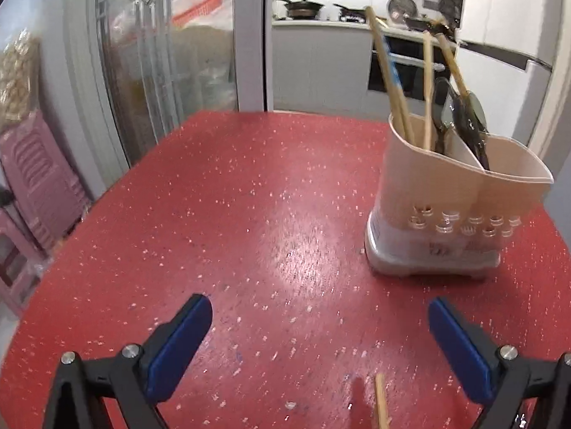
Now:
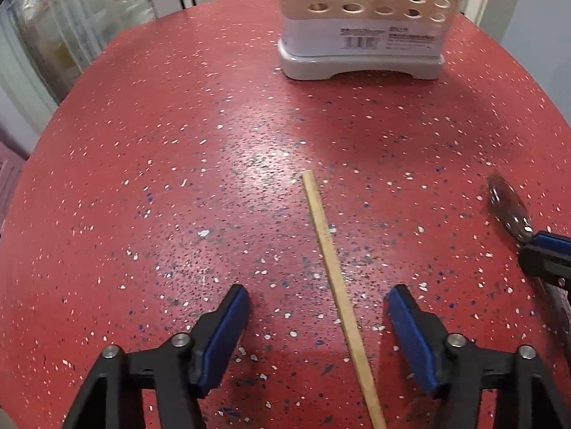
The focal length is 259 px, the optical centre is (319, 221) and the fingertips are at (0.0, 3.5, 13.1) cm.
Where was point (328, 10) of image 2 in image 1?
[426, 226]
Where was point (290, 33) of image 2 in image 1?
[388, 235]
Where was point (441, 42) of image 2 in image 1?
[502, 247]
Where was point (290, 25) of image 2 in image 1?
[391, 231]
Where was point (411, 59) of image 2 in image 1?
[475, 265]
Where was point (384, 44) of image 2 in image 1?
[458, 254]
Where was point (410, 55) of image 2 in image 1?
[476, 261]
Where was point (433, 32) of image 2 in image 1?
[499, 243]
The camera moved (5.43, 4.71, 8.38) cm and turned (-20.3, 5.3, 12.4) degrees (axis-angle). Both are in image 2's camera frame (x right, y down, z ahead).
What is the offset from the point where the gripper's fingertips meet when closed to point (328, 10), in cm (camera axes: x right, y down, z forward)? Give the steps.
Match in image 1: (426, 226)
Lens distortion: too large to triangulate
Depth by eye ≈ 11.6 cm
Right of the camera ≈ 0.6 cm
Down from the camera ≈ -12.6 cm
Offset = (right, down, depth) - fingertips = (0.6, -12.6, 11.6) - (0.0, 3.5, 13.1) = (0.6, -16.1, -1.5) cm
Would closing now pinch that exact spot? no
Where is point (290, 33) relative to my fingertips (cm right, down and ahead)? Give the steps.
Match in image 1: (388, 235)
Lens distortion: too large to triangulate
Depth by eye ≈ 13.3 cm
Right of the camera ≈ -1.8 cm
Down from the camera ≈ -12.0 cm
Offset = (right, down, depth) - fingertips = (-1.8, -12.0, 13.3) - (0.0, 3.5, 13.1) = (-1.8, -15.5, 0.2) cm
Would closing now pinch that exact spot? no
